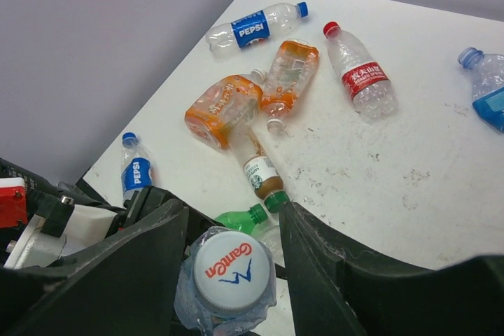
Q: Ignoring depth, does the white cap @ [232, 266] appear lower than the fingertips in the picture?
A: Yes
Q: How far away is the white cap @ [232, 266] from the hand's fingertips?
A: Around 33mm
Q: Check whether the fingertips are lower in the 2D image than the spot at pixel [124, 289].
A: No
